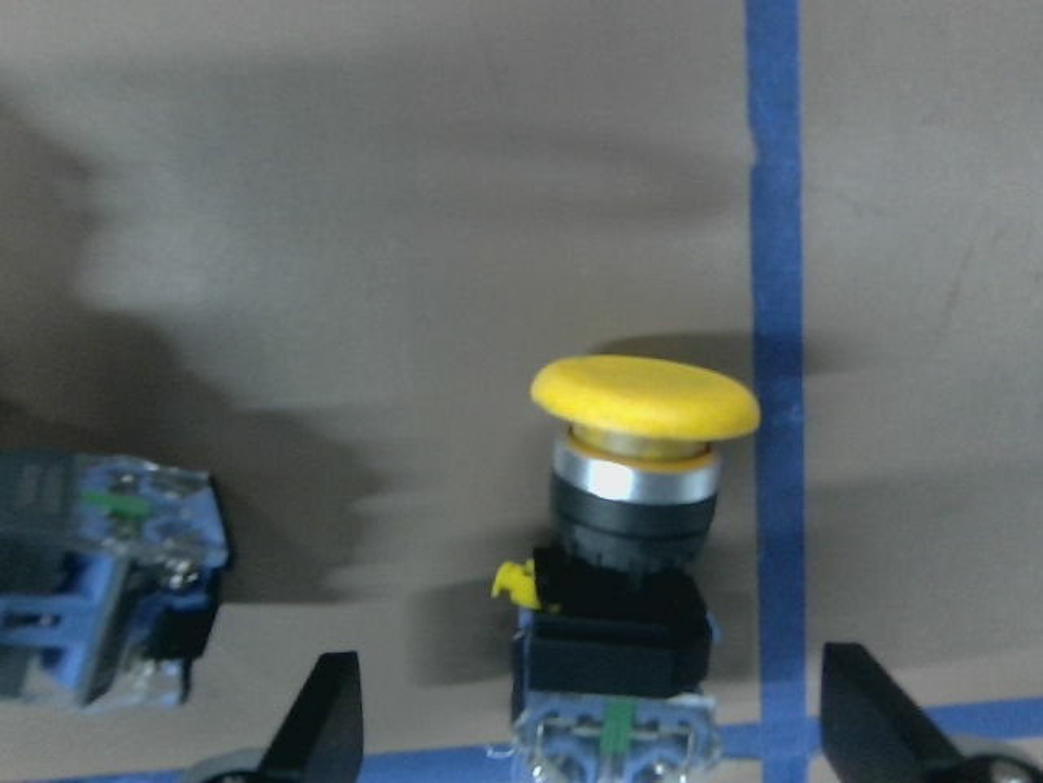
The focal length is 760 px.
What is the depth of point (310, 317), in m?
0.154
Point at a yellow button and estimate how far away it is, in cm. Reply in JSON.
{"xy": [628, 395], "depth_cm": 14.2}
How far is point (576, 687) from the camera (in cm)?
14.3
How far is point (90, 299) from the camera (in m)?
0.152
